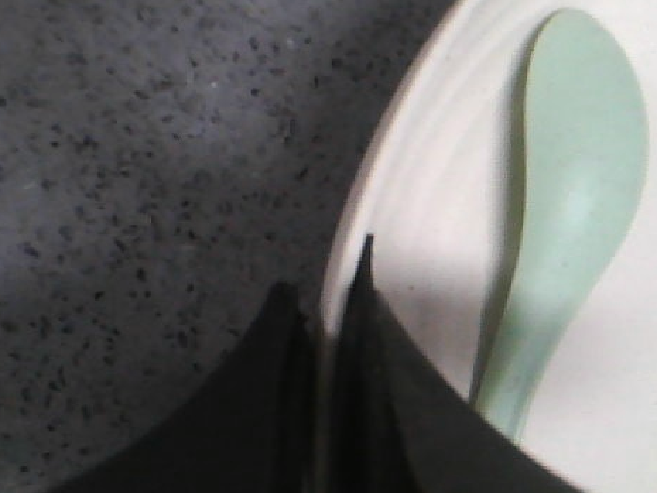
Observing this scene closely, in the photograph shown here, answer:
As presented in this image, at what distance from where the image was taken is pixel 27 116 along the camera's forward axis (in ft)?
0.44

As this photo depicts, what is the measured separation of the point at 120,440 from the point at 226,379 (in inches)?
2.77

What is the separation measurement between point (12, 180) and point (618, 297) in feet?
0.50

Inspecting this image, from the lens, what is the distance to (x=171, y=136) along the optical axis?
0.14 m

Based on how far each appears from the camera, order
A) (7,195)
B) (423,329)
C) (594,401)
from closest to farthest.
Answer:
(7,195) < (423,329) < (594,401)

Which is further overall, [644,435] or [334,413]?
[644,435]

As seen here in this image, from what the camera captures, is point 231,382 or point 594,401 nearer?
point 231,382

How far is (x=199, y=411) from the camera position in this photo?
0.268 ft

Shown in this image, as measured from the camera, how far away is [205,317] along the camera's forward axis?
0.497 ft

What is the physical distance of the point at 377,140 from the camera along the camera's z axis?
0.405 ft

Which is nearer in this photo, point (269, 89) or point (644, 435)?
point (269, 89)

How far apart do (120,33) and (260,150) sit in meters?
0.04

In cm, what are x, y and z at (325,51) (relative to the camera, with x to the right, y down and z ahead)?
(-0.1, -4.4, 15.5)

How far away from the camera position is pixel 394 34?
0.527 ft

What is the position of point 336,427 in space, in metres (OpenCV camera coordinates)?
(0.001, 0.028, 0.112)

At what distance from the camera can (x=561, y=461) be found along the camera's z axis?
188 millimetres

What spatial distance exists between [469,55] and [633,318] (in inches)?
3.62

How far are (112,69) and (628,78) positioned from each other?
125mm

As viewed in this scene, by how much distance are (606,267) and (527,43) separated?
0.210 feet

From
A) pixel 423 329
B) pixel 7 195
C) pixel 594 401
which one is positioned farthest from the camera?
pixel 594 401

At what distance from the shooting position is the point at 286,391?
3.71 inches

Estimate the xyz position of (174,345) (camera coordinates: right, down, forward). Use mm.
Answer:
(-33, 21, 150)

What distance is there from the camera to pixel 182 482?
6.6cm
